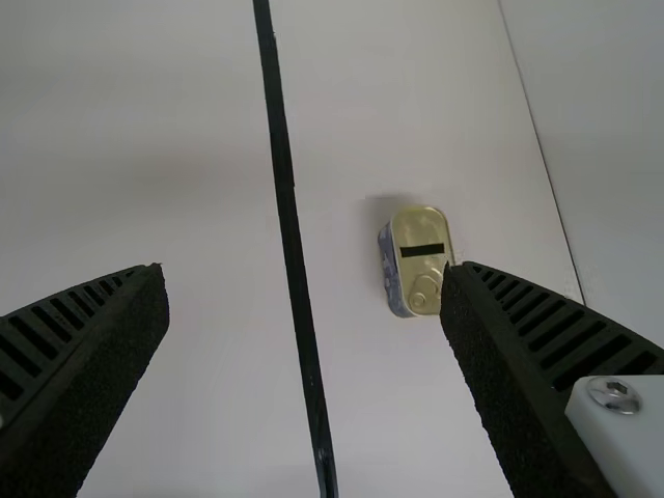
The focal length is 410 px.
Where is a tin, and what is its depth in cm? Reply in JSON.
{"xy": [420, 260], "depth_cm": 36.8}
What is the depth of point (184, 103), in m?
0.41
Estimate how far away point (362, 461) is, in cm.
35.8
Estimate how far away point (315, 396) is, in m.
0.36
